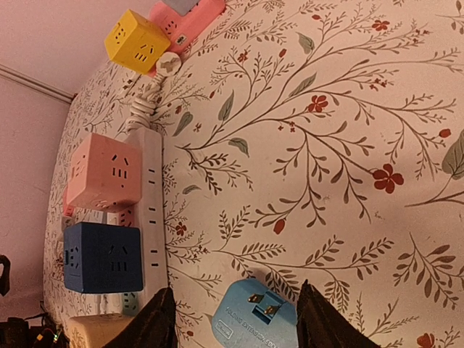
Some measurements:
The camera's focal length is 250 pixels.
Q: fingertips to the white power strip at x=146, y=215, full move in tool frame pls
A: Left by 8.5 centimeters, then down by 4.6 centimeters, then forward by 12.5 centimeters.
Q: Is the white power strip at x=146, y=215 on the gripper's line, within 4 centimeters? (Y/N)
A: N.
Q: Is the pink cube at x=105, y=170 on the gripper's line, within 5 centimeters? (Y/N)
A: N.
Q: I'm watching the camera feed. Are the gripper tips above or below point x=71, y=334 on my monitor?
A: Above.
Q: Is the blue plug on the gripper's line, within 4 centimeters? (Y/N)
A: N.
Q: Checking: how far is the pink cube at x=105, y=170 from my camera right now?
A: 20.3 centimeters.
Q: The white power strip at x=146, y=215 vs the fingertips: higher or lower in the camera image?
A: Higher.
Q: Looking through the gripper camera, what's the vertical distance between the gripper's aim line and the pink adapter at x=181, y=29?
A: Up by 13.7 centimeters.
